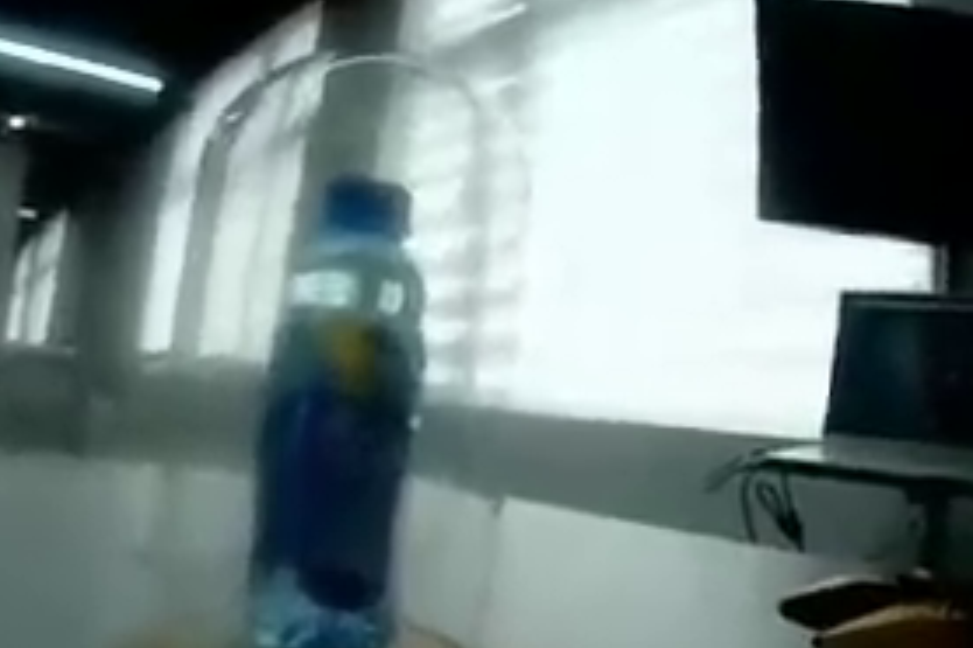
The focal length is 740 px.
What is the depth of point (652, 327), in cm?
164.5
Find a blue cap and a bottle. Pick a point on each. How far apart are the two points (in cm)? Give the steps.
Blue cap: at (355, 204), depth ≈ 31.1 cm
Bottle: at (348, 345), depth ≈ 30.0 cm
Difference in the image plane ≈ 6.3 cm
Depth difference = 31.1 - 30.0 = 1.1 cm
Distance = sqrt(difference in the image plane^2 + depth difference^2) = sqrt(6.3^2 + 1.1^2) = 6.4 cm
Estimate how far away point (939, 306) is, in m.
0.898
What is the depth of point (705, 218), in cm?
155.3
